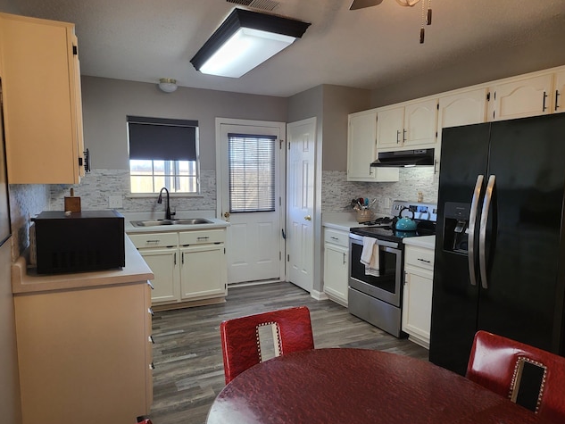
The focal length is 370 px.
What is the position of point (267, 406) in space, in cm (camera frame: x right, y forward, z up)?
(-4, 107, -56)

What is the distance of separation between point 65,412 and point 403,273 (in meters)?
2.50

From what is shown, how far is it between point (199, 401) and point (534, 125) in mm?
2521

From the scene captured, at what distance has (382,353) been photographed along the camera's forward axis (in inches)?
57.0

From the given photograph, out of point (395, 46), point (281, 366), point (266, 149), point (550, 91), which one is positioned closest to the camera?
point (281, 366)

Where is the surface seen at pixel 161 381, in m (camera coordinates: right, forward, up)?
(-0.83, 2.54, -1.16)

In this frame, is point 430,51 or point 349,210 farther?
point 349,210

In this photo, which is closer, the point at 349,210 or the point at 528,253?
the point at 528,253

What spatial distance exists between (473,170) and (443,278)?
752mm

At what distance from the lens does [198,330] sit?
3.37 m

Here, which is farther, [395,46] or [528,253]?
[395,46]

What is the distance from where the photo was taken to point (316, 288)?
14.2 feet

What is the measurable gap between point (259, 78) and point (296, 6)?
171 cm

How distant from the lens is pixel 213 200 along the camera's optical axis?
4527 mm

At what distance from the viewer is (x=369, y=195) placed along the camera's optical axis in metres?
4.38

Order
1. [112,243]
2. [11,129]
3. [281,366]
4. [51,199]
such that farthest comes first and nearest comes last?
1. [51,199]
2. [112,243]
3. [11,129]
4. [281,366]

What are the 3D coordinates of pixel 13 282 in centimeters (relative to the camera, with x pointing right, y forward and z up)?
(-124, 171, -32)

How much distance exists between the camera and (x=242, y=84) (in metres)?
4.13

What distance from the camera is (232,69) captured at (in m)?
3.18

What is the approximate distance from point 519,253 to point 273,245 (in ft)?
10.5

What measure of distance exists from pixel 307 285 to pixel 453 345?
2.18m

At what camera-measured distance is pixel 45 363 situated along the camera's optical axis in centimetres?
180

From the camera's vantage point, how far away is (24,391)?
1771 mm
